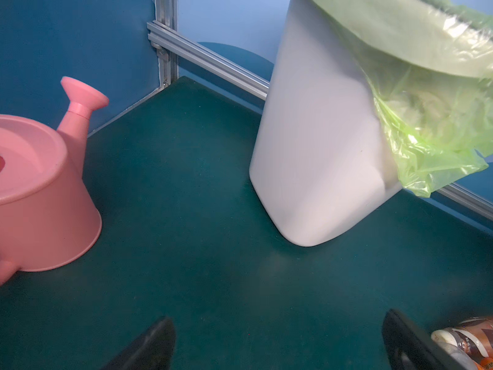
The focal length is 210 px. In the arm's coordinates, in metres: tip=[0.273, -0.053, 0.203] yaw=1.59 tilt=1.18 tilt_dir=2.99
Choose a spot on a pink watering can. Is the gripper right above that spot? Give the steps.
Pink watering can: pixel (42, 217)
Where the gripper would land: (211, 356)
Error right in the picture ≈ -0.170 m
Error up in the picture ≈ 0.085 m
Picture right, in the arm's axes = (cos(yaw), sin(yaw)) = (cos(1.59), sin(1.59)) = (-0.019, 1.000)
Picture up, in the arm's axes = (-sin(yaw), cos(yaw)) = (-1.000, -0.019)
Move = error right × picture right + error up × picture up = -0.170 × (-0.019, 1.000) + 0.085 × (-1.000, -0.019) = (-0.082, -0.172) m
New position = tip + move = (0.273, -0.053) + (-0.082, -0.172) = (0.191, -0.225) m
Distance to move = √((-0.082)² + (-0.172)²) = 0.191 m
Lined up (within 0.02 m)? 0.191 ≥ 0.02, so no
